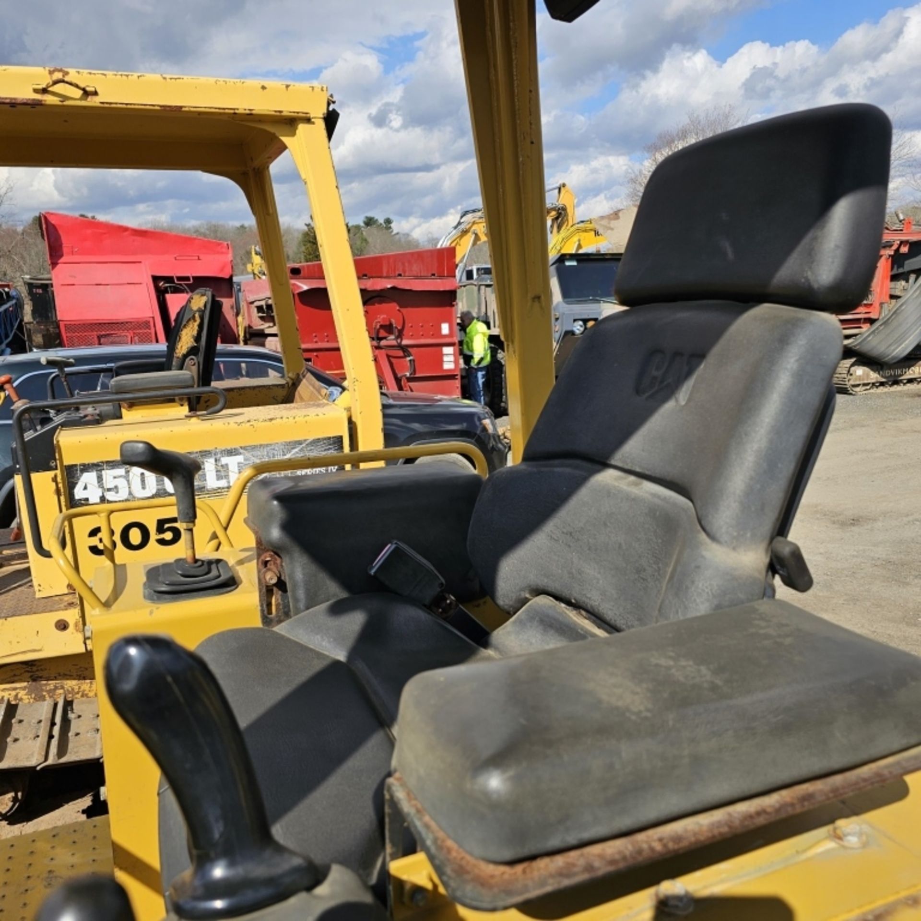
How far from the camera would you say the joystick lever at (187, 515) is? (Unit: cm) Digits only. 179.9
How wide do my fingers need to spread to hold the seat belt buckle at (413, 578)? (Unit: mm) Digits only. 66
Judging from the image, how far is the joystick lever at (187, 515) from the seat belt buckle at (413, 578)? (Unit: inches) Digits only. 13.8
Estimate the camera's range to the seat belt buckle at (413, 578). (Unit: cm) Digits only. 191.4
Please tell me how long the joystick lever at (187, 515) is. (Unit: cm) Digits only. 23.0
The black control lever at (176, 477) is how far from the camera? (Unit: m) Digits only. 1.775
